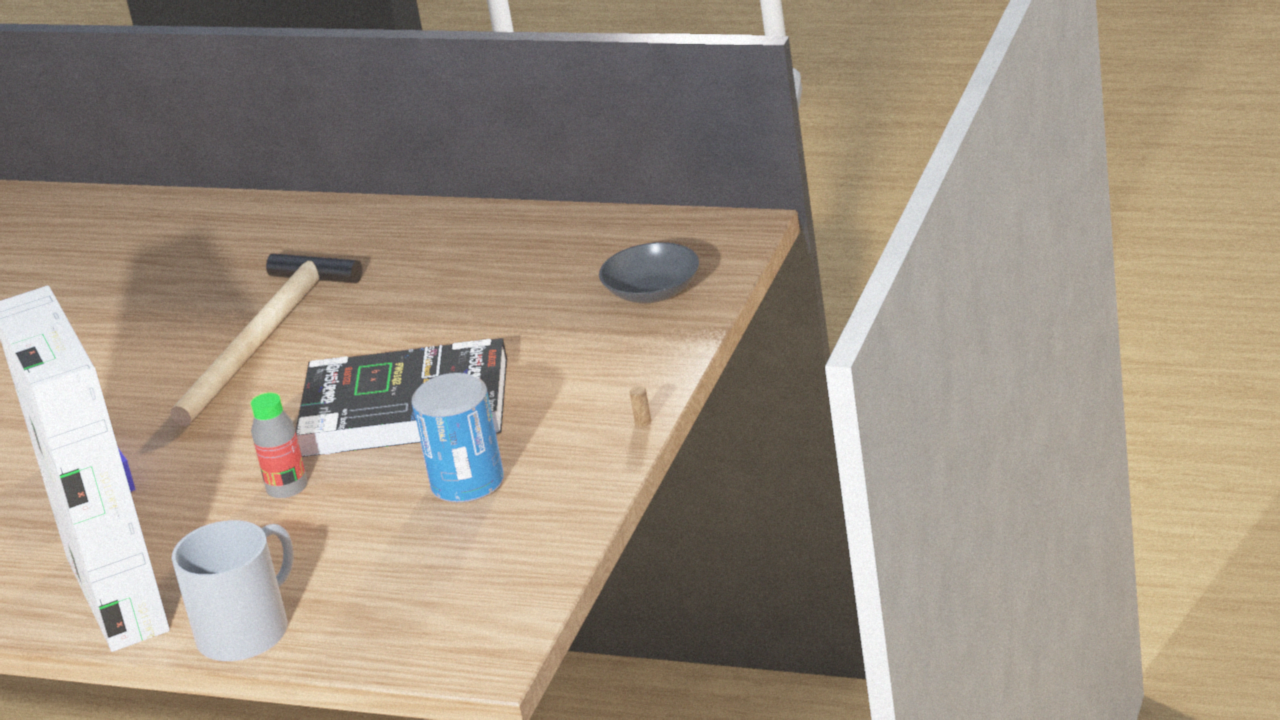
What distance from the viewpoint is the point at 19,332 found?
2.699 m

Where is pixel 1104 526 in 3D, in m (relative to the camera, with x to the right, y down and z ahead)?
(0.515, 0.185, 3.254)

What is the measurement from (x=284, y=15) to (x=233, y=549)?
2311mm

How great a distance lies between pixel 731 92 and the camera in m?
3.241

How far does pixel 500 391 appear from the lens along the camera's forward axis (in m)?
3.038

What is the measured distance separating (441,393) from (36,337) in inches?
15.87

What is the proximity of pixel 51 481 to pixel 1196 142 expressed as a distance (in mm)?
2445

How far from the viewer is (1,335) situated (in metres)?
2.749

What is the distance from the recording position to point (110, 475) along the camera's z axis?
8.789 feet

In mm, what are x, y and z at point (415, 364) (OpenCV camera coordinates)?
(-236, 5, 3077)

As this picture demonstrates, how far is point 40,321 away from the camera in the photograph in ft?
8.893

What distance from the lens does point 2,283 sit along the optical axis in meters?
3.424

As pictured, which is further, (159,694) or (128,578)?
(159,694)

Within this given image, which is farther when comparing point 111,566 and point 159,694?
point 159,694

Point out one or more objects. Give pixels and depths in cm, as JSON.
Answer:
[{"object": "cylinder", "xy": [640, 406], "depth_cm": 294.8}, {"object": "can", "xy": [458, 437], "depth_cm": 284.7}]

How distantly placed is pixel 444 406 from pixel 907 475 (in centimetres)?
56.8

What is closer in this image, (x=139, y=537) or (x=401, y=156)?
(x=139, y=537)

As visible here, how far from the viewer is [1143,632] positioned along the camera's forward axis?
143.38 inches
